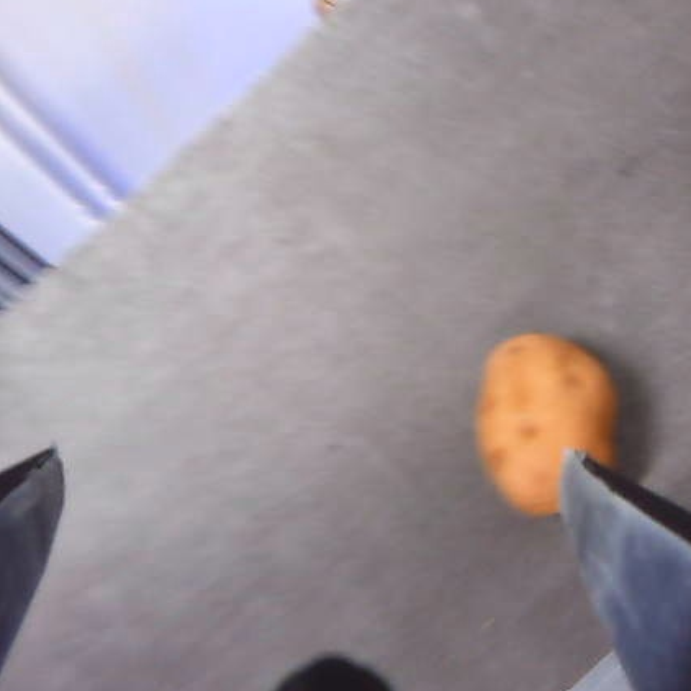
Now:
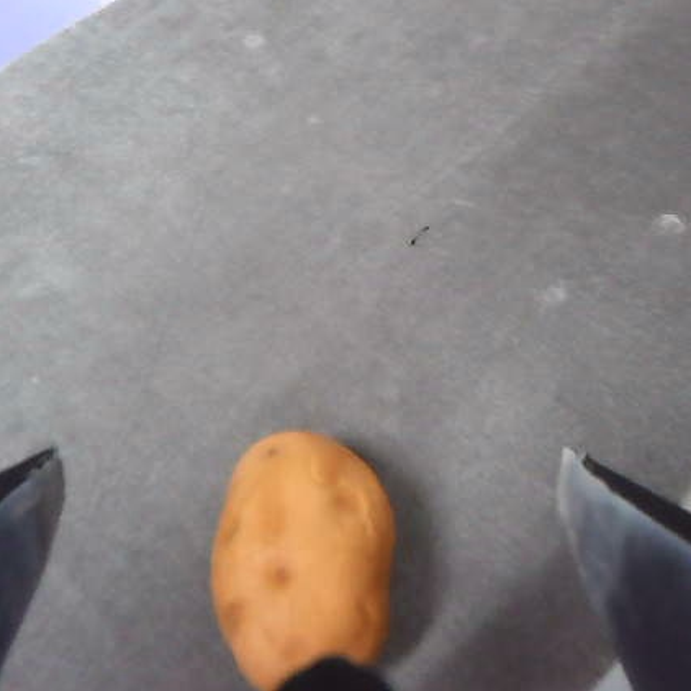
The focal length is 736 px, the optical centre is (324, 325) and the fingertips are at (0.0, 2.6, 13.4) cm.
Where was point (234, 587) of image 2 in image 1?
[496, 440]
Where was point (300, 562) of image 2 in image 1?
[544, 421]
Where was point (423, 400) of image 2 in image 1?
[636, 303]
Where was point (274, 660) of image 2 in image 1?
[530, 485]
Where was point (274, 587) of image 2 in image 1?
[526, 438]
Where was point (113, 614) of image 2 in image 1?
[407, 469]
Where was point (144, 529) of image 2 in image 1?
[421, 412]
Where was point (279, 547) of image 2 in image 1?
[528, 412]
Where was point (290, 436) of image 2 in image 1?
[527, 337]
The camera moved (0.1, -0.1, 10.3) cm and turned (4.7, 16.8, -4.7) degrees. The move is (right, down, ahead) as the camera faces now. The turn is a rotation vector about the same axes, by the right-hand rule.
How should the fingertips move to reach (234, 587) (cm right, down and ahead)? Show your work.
Match in image 1: (496, 440)
Lens distortion: small
Without the rotation = (496, 440) rotated by (-4.7, -16.8, 4.7) degrees = (266, 505)
Parallax in y = 505 − 587 = -82 px
Pixels from centre = 505 − 325 = 180 px
Depth = (focal length × move down − pixels from centre × move ahead) / parallax = (736 × (-0.1) − 180 × 10.3) / (-82) = (-73.6 − 1854) / (-82) = -1927.6 / (-82) = 23.5 cm
Right of the camera = (x − centre x) × depth / focal length = (234 − 324) × 23.5 / 736 = -2.9 cm
Down from the camera = (y − centre y) × depth / focal length = (587 − 325) × 23.5 / 736 = 8.4 cm
From the fingertips = (right, down, depth) − fingertips = (-2.9, 8.4, 23.5) − (0.0, 2.6, 13.4) = (-2.9, 5.8, 10.1) cm
Would the fingertips close on that exact spot? no
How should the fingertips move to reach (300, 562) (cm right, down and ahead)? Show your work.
Match in image 1: (544, 421)
Lens distortion: small
Without the rotation = (544, 421) rotated by (-4.7, -16.8, 4.7) degrees = (313, 487)
Parallax in y = 487 − 562 = -75 px
Pixels from centre = 487 − 325 = 162 px
Depth = (focal length × move down − pixels from centre × move ahead) / parallax = (736 × (-0.1) − 162 × 10.3) / (-75) = (-73.6 − 1668.6) / (-75) = -1742.2 / (-75) = 23.2 cm
Right of the camera = (x − centre x) × depth / focal length = (300 − 324) × 23.2 / 736 = -0.8 cm
Down from the camera = (y − centre y) × depth / focal length = (562 − 325) × 23.2 / 736 = 7.5 cm
From the fingertips = (right, down, depth) − fingertips = (-0.8, 7.5, 23.2) − (0.0, 2.6, 13.4) = (-0.8, 4.9, 9.8) cm
Would the fingertips close on that exact spot? no
